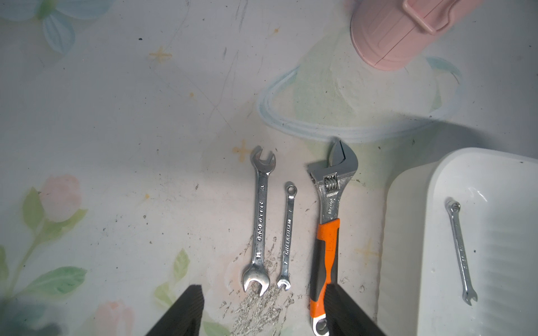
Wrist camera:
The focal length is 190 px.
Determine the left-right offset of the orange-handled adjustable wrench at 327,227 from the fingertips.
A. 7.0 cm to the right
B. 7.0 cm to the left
A
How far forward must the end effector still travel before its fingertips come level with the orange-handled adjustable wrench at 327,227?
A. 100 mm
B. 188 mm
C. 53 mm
A
